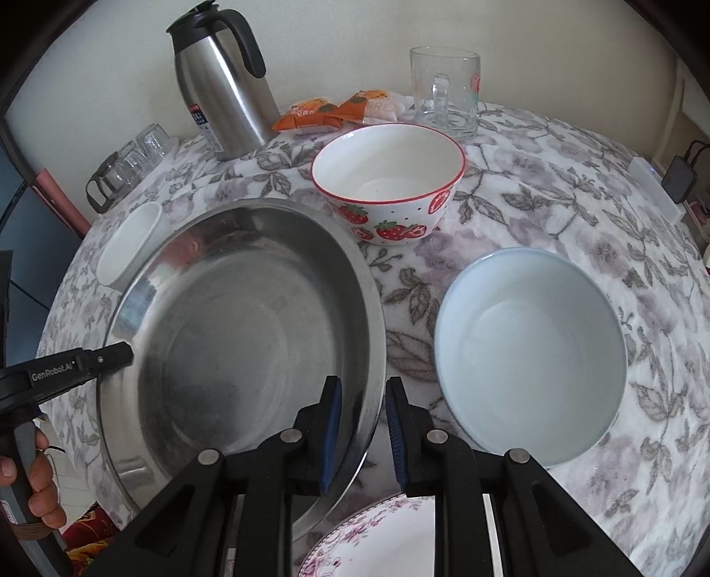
Subtracting the depth of the point at column 184, row 439 from that of the point at column 177, row 298 gives 2.0 inches.
The scene depth at the point at column 471, row 358 is 5.6 inches.
The point at column 493, row 388 appears at a camera distance of 5.5 inches.
In this image, the depth of the point at column 414, row 253 is roughly 8.0 inches.
Seen from the camera, the point at column 560, row 209 lies at a depth of 7.7 inches.
Measured point to point, the point at column 471, row 358 and the point at column 211, row 322 are 6.9 inches apart.
The range from the camera to the point at column 211, row 322 is 7.0 inches.
Measured in 3D, the distance from the point at column 493, row 388 to the point at column 414, row 253 is 4.5 inches.
